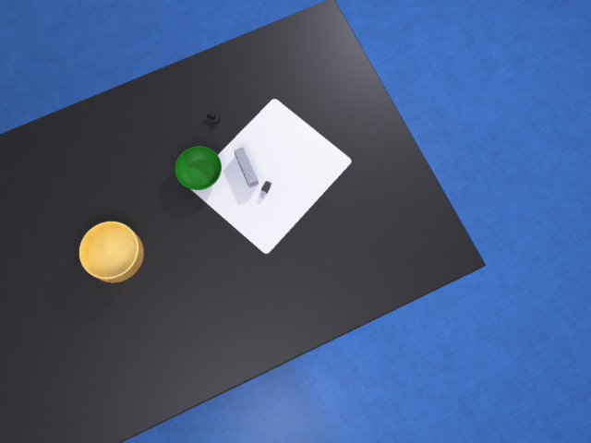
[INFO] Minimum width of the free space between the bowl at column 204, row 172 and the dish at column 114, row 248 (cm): 13
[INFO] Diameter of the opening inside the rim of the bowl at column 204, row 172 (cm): 9
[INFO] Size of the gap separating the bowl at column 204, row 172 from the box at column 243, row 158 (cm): 3
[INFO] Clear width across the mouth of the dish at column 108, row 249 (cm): 10
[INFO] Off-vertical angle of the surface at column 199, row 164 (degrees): 89
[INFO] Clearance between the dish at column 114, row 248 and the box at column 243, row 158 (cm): 23
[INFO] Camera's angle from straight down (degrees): 16
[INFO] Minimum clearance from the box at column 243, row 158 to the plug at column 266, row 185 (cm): 1
